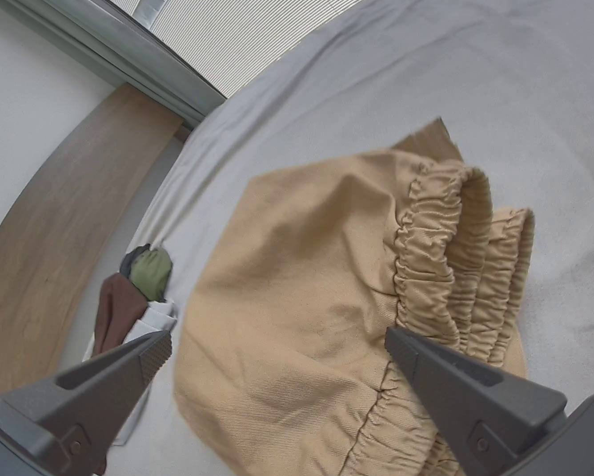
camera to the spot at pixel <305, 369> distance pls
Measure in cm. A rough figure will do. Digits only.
10
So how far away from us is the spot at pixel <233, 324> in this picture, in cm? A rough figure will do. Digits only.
15
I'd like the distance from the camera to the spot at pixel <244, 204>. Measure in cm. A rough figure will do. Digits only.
23
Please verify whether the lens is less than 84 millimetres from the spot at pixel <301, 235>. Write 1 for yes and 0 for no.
0
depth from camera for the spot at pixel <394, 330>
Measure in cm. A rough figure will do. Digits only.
9
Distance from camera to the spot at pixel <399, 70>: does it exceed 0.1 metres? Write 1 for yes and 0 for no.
1
